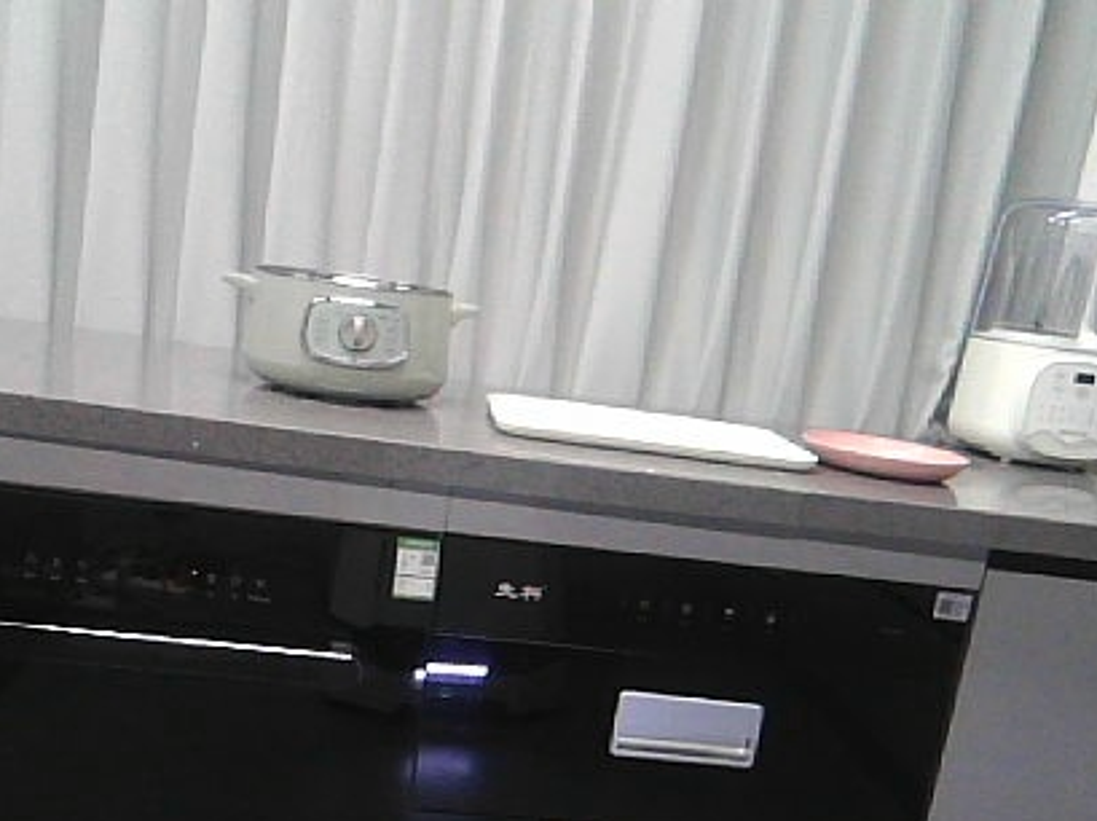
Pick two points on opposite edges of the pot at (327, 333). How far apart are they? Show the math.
True size ≈ 23.9 cm
Edges: (241, 321), (446, 350)
Size in the image = sqrt((446 - 241)^2 + (350 - 321)^2) = 207 px
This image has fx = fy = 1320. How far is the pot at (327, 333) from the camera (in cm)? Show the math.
Depth = focal length * true size / size in the image = 1320 * 23.9 / 207 = 152.4 cm
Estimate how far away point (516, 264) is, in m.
1.935
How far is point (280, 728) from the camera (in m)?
1.403
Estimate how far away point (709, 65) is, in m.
1.883
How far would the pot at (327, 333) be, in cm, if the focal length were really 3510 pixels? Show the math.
Depth = focal length * true size / size in the image = 3510 * 23.9 / 207 = 405.3 cm
